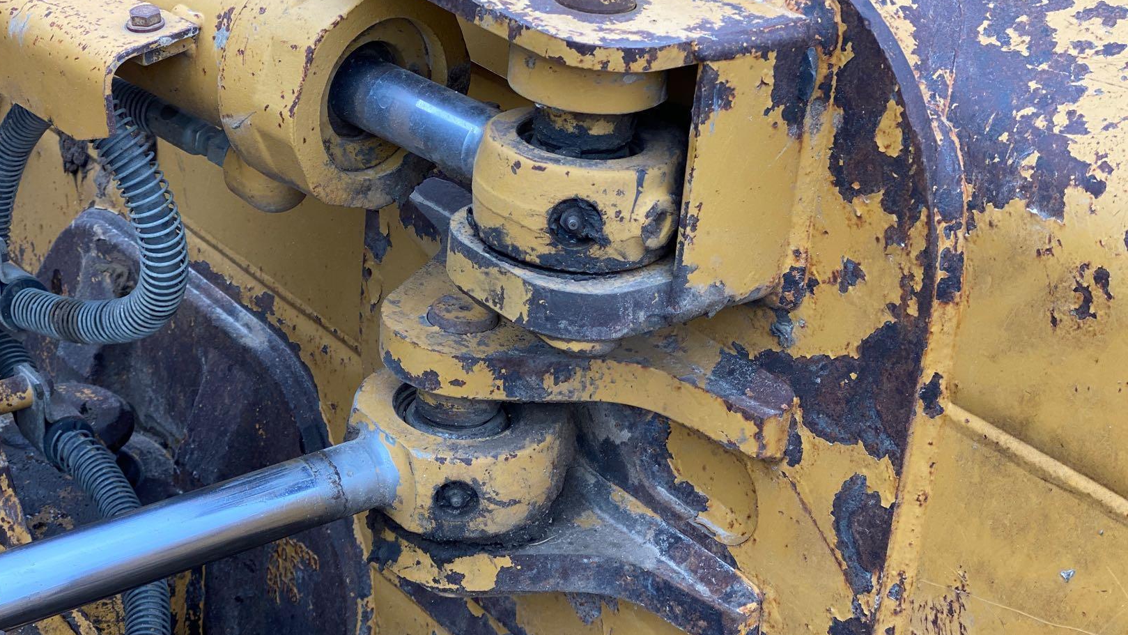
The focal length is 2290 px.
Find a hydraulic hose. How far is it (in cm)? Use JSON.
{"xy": [138, 210], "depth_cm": 162.4}
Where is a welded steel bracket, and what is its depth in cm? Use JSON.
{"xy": [575, 377], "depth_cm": 149.4}
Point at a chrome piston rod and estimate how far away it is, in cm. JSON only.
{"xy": [186, 530], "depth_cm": 149.3}
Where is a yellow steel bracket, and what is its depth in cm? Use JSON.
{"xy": [625, 65], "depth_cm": 127.2}
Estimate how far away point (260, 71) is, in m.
1.482
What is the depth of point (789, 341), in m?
1.404
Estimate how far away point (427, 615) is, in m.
1.815
